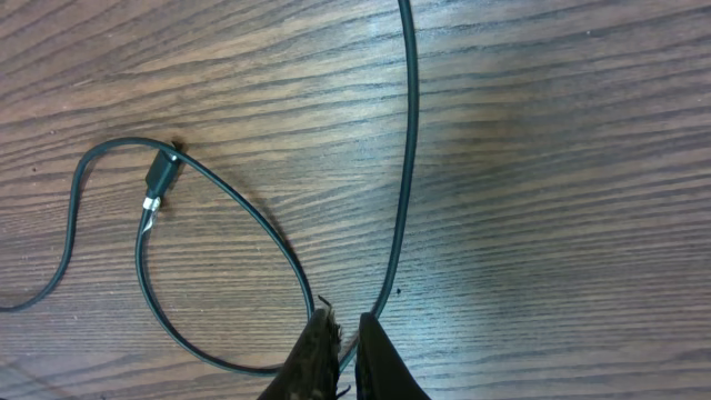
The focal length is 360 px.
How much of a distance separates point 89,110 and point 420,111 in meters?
0.166

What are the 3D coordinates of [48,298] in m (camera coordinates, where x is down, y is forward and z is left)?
(0.066, 0.237, 0.202)

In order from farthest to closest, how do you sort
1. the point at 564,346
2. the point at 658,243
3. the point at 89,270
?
1. the point at 89,270
2. the point at 564,346
3. the point at 658,243

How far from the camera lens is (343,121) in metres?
0.154

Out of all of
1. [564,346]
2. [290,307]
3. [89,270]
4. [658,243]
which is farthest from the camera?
[89,270]

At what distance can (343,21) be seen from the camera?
0.142 metres

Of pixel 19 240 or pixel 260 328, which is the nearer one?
pixel 260 328

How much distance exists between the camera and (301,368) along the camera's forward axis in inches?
2.56

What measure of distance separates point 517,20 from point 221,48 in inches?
4.71

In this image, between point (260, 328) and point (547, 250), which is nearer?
point (547, 250)

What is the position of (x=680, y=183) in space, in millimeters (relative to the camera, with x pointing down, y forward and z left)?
(-5, 133, -122)

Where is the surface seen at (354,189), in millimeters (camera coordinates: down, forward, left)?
(-4, 163, -1)

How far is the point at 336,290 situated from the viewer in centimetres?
18.3

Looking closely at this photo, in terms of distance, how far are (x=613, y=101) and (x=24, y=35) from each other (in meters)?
0.265

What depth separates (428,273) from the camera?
0.552ft

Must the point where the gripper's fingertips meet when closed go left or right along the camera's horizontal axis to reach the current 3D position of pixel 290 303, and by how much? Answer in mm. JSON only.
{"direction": "left", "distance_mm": 33}

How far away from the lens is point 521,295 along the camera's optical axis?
0.161m

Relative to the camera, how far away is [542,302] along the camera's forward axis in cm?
16.0

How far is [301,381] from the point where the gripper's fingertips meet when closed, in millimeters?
36

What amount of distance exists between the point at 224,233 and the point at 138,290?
0.078 metres

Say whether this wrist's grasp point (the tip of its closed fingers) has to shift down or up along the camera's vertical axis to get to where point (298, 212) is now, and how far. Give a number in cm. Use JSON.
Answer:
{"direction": "up", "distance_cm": 2.8}

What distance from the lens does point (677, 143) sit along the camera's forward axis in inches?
5.09

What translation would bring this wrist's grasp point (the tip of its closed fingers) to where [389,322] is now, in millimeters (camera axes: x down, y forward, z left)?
(28, 87, -19)

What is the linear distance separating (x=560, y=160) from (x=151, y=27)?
184 millimetres

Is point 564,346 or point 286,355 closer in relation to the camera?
point 564,346

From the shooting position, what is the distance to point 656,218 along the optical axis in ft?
0.455

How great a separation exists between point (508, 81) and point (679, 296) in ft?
0.371
